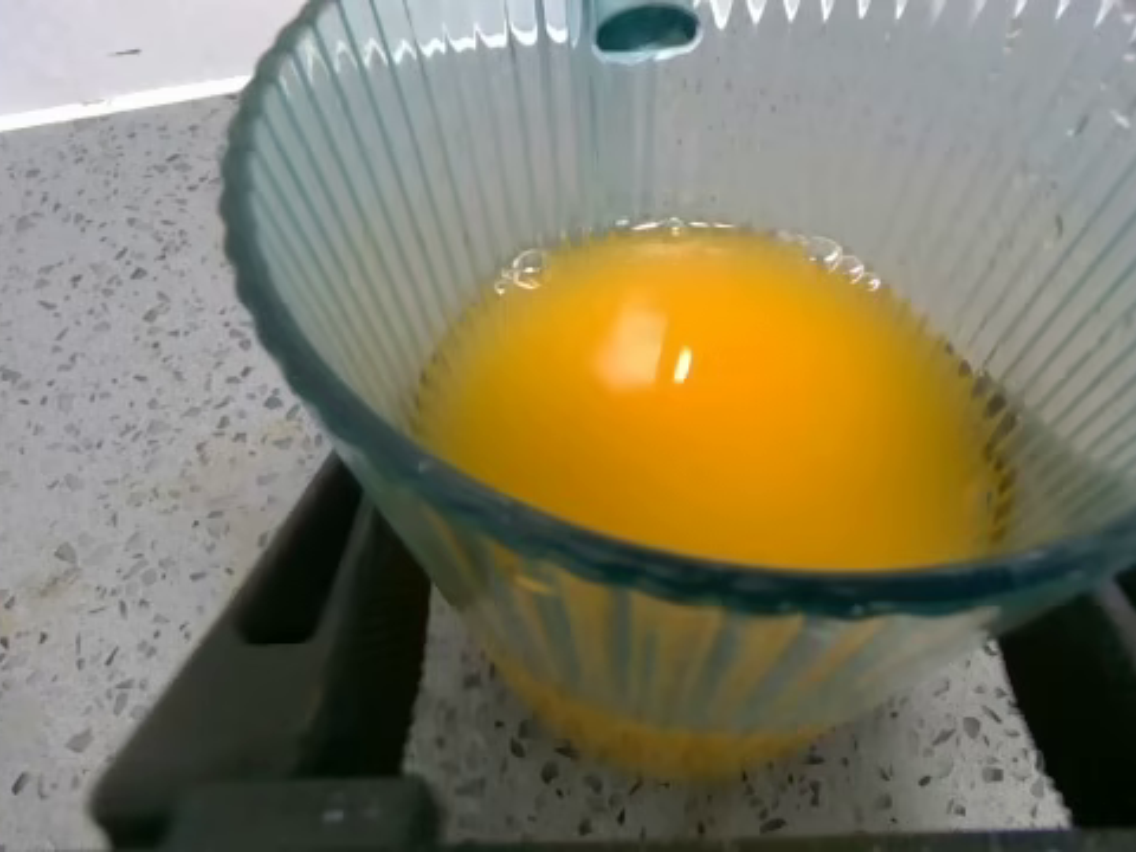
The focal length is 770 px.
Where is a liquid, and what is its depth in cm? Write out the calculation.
Position in the image: (706, 398)
Opposite edges: (449, 339), (980, 445)
Span in pixels = sqrt((980 - 449)^2 + (445 - 339)^2) = 541 px
Real span ≈ 7.9 cm
Depth = focal length * real span / span in pixels = 770 * 7.9 / 541 = 11.2 cm
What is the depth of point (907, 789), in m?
0.133
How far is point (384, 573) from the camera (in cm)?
8.3
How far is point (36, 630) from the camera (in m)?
0.147
